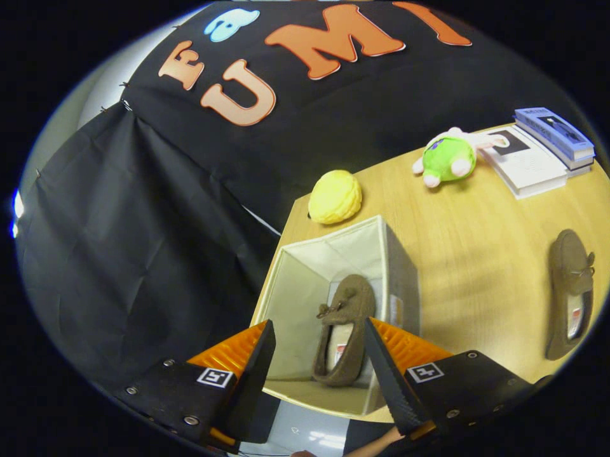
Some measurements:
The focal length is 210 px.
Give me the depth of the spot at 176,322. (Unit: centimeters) 71.3 cm
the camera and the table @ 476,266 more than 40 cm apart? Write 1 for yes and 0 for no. 0
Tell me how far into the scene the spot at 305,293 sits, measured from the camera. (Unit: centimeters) 36.3 cm
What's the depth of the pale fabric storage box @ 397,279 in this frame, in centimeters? 21.7 cm
